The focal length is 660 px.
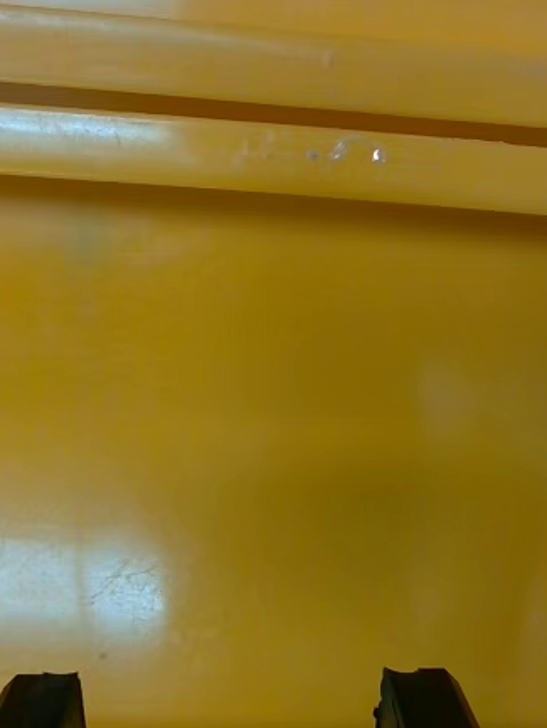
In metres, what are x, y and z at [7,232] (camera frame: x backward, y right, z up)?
(-0.209, -0.086, 0.042)

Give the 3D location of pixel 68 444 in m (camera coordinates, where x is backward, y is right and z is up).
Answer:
(-0.235, -0.074, -0.029)

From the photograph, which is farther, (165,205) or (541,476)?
(541,476)

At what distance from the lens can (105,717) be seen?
0.276 metres

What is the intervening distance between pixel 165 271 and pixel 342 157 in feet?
0.282

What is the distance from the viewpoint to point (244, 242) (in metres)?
0.218

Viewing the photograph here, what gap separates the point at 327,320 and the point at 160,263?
0.196 ft

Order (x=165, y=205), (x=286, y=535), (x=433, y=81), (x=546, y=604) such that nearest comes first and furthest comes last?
(x=433, y=81)
(x=165, y=205)
(x=286, y=535)
(x=546, y=604)

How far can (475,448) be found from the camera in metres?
0.251

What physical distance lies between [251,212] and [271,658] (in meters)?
0.183

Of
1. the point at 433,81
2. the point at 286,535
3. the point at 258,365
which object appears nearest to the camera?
the point at 433,81

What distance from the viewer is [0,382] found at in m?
0.225

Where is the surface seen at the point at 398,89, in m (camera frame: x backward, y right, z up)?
(-0.148, 0.027, 0.060)

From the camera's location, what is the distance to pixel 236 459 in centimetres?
24.3

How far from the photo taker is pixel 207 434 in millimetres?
239

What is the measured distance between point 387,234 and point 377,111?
76mm

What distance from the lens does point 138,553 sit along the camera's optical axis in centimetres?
25.2

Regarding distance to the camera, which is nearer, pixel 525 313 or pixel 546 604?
pixel 525 313

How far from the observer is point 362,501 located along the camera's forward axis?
10.01 inches

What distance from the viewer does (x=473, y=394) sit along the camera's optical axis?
0.244 meters

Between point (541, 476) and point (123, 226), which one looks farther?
point (541, 476)

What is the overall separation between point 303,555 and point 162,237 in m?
0.134

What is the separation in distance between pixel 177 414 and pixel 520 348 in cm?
12.5
